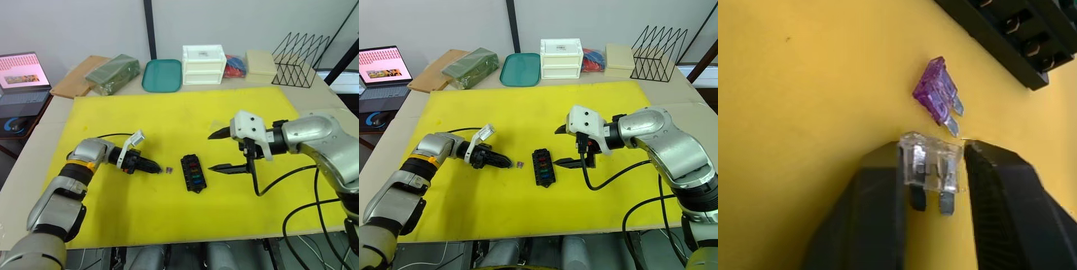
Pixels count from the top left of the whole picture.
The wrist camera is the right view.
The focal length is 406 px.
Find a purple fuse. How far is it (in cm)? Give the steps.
Location: (937, 92)
Edges: (925, 69), (951, 133)
Apparent size = sqrt((951 - 925)^2 + (133 - 69)^2) = 69 px
Actual size: about 2.0 cm
Distance = focal length * actual size / apparent size = 406 * 2.0 / 69 = 11.8 cm
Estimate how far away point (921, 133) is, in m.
0.105
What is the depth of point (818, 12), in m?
0.091
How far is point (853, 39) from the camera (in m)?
0.098
